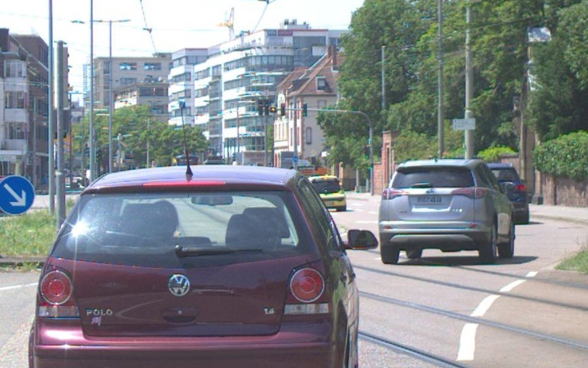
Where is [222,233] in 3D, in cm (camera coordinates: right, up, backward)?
(-34, -24, -1102)

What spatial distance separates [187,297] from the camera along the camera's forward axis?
1080 cm

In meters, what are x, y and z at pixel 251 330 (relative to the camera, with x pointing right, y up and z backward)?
(-0.20, -0.69, -10.88)

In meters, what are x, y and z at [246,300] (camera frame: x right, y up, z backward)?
(-0.23, -0.54, -10.85)

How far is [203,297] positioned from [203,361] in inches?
13.0

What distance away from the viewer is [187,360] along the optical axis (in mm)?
10823

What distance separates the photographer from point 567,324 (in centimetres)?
2134

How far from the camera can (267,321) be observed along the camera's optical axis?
1086cm

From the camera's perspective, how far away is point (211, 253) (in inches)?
442

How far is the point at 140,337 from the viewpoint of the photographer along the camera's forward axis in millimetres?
10859

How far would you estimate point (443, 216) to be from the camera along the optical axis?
35.4 metres

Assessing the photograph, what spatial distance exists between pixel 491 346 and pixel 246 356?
824 cm

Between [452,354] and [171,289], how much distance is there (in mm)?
7552

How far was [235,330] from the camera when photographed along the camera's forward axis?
35.6 ft

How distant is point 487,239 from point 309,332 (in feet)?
80.8

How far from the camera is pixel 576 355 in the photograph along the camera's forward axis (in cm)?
1796
